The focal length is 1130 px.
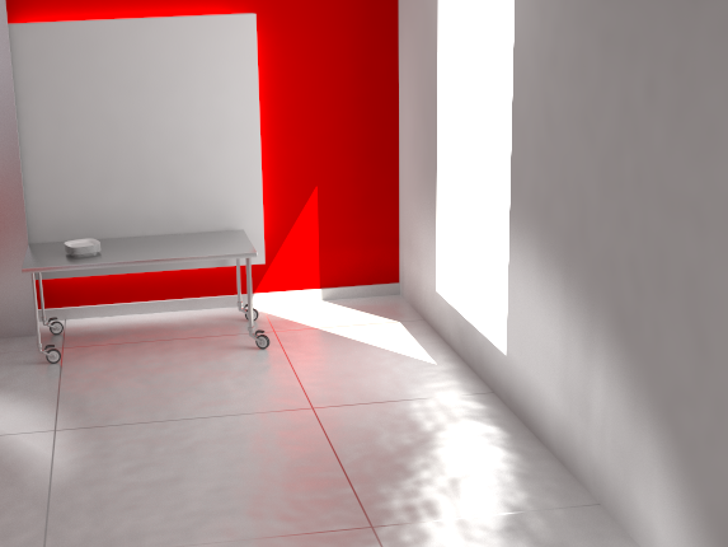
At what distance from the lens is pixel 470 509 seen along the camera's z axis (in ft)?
17.7

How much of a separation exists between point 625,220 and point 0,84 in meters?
4.52

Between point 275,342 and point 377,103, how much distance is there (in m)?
2.02

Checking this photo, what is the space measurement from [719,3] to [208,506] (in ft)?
10.3

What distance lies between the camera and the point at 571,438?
5746mm

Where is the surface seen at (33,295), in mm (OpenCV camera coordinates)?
(-2175, 146, 7262)

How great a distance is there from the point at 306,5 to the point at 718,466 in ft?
16.4

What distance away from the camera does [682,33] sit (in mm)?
4407

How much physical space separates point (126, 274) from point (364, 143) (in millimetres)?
2053

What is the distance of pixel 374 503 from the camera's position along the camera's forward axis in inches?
215

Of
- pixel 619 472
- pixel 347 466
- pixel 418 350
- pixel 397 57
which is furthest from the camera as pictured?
pixel 397 57

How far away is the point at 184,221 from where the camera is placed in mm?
8107

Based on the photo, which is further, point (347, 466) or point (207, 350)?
point (207, 350)

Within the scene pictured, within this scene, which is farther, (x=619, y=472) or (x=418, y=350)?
(x=418, y=350)

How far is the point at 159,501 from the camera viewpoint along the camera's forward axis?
545 cm

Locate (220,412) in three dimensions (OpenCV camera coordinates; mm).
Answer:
(-843, 818, 6564)

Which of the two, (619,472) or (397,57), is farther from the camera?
(397,57)

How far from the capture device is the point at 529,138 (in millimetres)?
6019

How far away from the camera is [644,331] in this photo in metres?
4.89

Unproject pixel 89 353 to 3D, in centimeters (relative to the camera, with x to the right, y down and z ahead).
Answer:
(-189, 55, 762)

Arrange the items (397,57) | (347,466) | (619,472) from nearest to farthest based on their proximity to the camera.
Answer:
(619,472) < (347,466) < (397,57)

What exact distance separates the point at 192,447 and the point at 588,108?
2.71m

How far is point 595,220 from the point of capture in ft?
17.4
